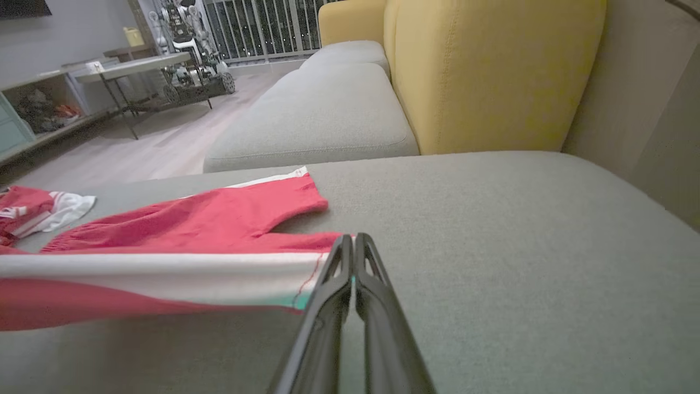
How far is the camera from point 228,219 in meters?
0.323

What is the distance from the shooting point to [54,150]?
2026 millimetres

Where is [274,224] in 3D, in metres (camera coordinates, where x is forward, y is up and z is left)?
(0.308, -0.006, 0.087)

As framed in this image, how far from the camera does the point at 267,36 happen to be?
3592 mm

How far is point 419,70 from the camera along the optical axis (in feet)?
2.218

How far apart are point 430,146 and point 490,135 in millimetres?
130

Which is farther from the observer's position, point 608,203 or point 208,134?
point 208,134

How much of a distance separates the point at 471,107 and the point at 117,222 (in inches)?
24.59

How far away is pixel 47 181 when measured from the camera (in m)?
1.546

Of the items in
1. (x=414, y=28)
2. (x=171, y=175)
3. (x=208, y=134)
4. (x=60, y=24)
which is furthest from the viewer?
(x=60, y=24)

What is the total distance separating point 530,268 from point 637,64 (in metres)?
0.456

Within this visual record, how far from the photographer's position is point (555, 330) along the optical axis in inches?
8.53

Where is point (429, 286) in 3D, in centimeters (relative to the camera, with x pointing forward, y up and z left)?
(25.6, -6.4, -7.5)

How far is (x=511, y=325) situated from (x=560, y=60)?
53.3cm

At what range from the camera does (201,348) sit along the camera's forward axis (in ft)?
0.756

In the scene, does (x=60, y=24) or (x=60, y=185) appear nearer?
(x=60, y=185)

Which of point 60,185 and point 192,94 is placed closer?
point 60,185

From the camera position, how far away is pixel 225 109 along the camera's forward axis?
2.409m

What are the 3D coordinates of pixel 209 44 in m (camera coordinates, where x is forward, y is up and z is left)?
(2.748, 1.823, 1.473)

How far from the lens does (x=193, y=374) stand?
0.217 m

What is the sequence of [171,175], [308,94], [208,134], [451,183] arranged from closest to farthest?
[451,183] → [308,94] → [171,175] → [208,134]

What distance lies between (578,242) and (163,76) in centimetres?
374.8

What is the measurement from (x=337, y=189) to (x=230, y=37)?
14.320 ft
